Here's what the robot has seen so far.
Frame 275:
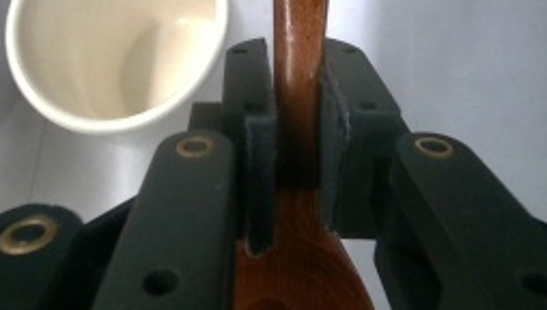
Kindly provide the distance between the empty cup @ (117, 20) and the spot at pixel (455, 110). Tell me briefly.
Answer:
approx 5.1 inches
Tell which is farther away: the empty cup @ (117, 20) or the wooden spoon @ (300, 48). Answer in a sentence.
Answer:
The empty cup sits farther back.
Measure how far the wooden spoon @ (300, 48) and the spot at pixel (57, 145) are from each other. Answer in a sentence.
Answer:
I get 5.7 inches.
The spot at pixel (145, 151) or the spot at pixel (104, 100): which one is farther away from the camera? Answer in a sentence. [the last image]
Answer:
The spot at pixel (145, 151) is deeper.
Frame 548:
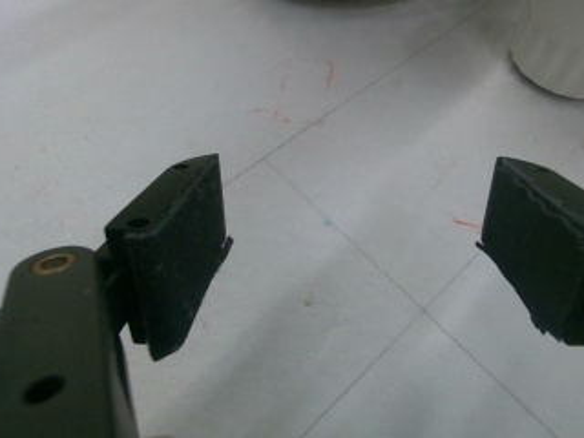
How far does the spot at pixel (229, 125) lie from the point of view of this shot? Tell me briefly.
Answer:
Roughly 7.4 inches from the viewpoint.
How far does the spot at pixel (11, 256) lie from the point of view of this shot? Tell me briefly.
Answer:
Somewhere near 6.4 inches.
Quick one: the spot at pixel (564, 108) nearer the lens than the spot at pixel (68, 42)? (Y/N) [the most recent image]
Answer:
Y
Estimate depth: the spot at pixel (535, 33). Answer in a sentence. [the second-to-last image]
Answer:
It's about 7.0 inches away.
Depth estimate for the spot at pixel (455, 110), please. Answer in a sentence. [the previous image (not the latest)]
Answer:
I'd estimate 7.0 inches.
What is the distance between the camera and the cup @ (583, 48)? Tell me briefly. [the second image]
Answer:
Depth: 6.2 inches.
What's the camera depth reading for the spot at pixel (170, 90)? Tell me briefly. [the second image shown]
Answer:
Maybe 7.9 inches.
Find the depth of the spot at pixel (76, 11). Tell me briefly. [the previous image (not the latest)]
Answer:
Estimated at 5.7 inches.
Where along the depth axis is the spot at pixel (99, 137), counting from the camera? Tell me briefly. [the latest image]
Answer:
Estimated at 7.4 inches.
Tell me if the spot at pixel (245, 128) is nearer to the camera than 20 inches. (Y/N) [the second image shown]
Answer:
Y
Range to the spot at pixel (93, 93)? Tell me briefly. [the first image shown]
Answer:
Depth: 6.1 inches.
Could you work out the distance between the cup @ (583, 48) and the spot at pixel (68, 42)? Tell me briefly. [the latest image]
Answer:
Estimated: 10.0 inches.
